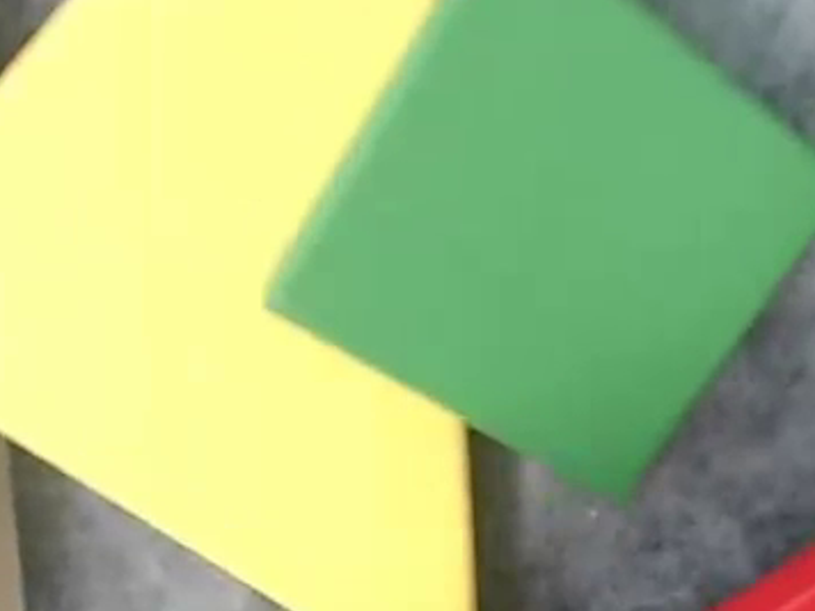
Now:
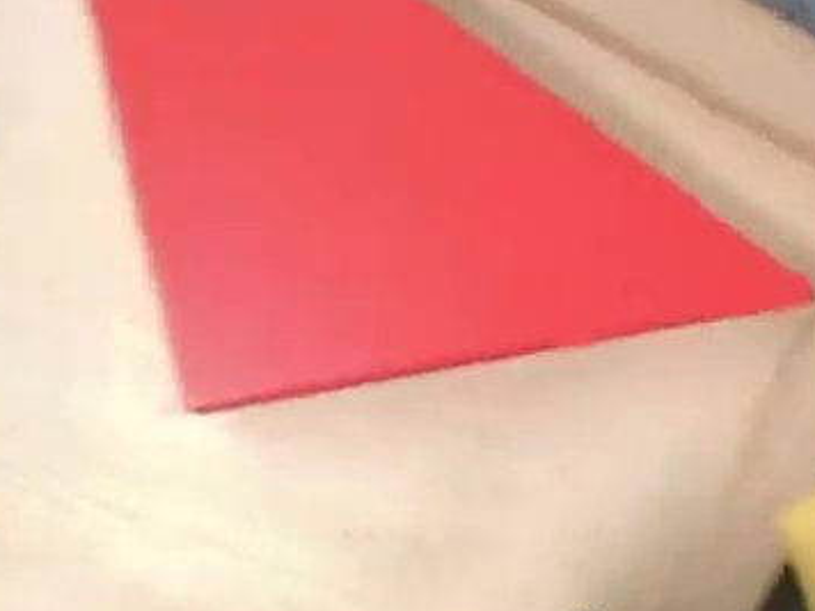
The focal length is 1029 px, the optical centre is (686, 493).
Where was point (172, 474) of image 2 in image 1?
out of view
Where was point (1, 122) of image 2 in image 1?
out of view
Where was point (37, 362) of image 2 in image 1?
out of view
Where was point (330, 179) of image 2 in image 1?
out of view
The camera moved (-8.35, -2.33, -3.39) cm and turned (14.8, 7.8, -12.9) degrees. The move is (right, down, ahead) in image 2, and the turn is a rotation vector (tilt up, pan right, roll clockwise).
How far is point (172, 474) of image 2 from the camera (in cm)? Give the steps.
Same point in image 1: out of view, so can't triangulate
Depth by eye ≈ 11.9 cm
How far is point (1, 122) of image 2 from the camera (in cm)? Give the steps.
Same point in image 1: out of view, so can't triangulate
Depth by eye ≈ 10.8 cm
